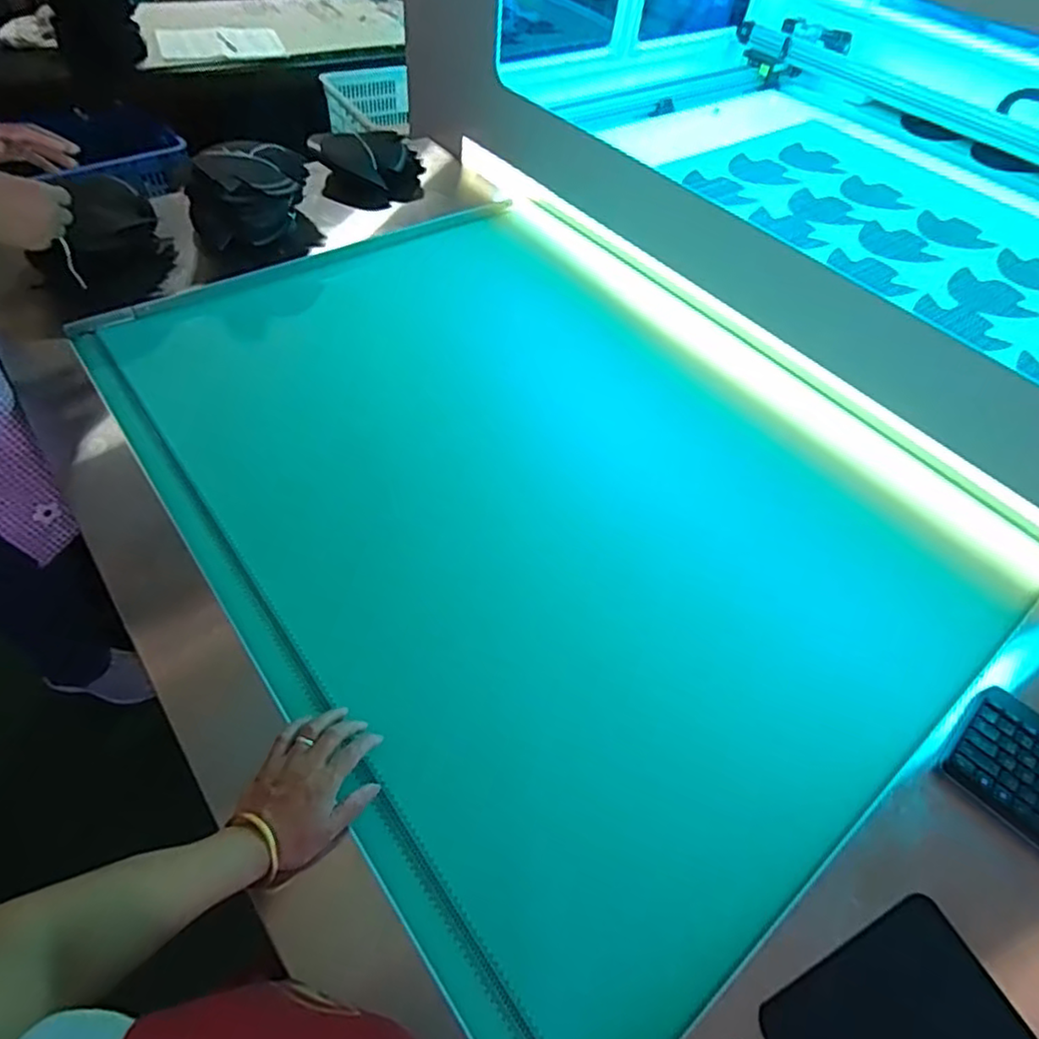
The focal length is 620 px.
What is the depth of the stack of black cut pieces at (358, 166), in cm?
137.3
